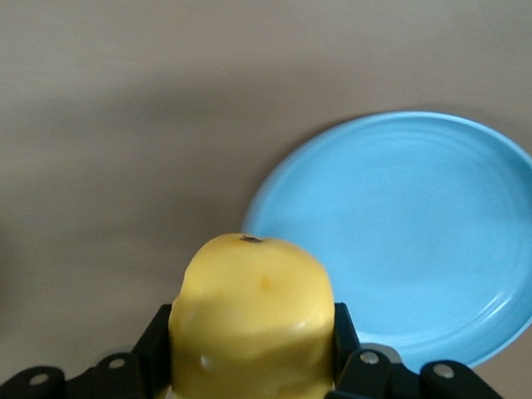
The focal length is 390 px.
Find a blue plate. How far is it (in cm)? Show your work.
Location: (431, 221)
Opposite edges: (323, 133), (527, 325)
Apparent span = √((527 − 323)² + (325 − 133)²) = 280 px
True span ≈ 18.8 cm
Distance = focal length × true span ÷ apparent span = 390 × 18.8 ÷ 280 = 26.2 cm
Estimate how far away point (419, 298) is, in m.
0.277
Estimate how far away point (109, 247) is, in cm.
29.2
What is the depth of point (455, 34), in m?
0.228
